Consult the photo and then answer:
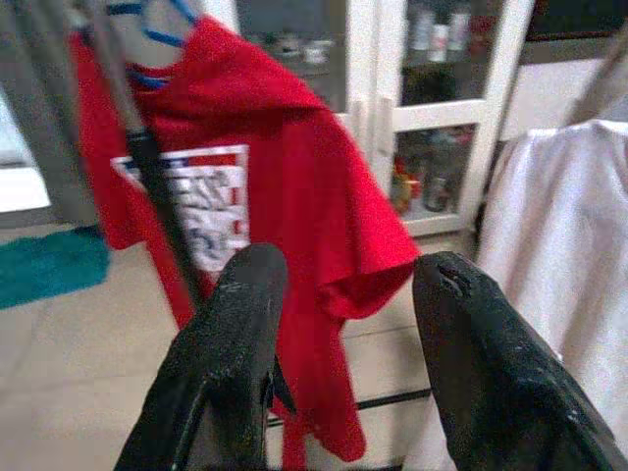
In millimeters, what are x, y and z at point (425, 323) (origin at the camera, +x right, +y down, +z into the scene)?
(25, 21, 94)

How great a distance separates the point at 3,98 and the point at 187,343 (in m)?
1.342

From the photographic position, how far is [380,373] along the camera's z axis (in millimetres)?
962

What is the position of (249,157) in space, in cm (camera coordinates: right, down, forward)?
(-6.1, -6.9, 36.0)

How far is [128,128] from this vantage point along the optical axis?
354 millimetres

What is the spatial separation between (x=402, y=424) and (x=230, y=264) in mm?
895

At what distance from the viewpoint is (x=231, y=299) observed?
0.239 ft

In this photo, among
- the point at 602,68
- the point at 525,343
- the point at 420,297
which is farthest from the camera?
the point at 602,68

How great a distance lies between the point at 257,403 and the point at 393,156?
3.757 feet

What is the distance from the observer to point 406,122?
1049mm

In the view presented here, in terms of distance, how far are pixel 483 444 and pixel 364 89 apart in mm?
977

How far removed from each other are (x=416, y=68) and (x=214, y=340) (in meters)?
1.058

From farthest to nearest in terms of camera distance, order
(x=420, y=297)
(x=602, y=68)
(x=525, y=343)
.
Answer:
(x=602, y=68), (x=420, y=297), (x=525, y=343)

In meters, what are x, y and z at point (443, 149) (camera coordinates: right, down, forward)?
(0.365, -0.248, 1.168)

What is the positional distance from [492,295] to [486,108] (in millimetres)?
1106

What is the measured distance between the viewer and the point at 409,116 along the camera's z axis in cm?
104.0

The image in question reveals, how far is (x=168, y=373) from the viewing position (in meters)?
0.061

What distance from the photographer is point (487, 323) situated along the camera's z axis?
6.8cm

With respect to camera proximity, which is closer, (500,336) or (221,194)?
(500,336)

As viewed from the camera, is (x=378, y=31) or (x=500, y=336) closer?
(x=500, y=336)

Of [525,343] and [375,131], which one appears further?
[375,131]

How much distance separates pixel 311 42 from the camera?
918 millimetres

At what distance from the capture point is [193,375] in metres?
0.060
